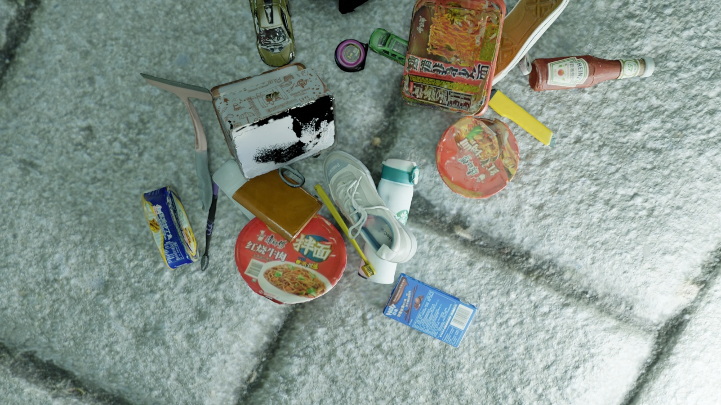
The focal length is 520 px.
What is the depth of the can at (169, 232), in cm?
93.7
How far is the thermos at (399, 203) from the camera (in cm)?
93.4
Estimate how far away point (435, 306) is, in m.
0.963
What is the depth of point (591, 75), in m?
0.876
